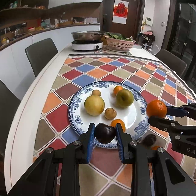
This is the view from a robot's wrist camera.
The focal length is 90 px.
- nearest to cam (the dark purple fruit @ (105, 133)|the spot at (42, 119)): the dark purple fruit @ (105, 133)
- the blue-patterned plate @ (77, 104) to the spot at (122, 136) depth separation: 0.160 m
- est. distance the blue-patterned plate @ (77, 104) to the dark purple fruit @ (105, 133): 0.156 m
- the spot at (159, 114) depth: 0.126 m
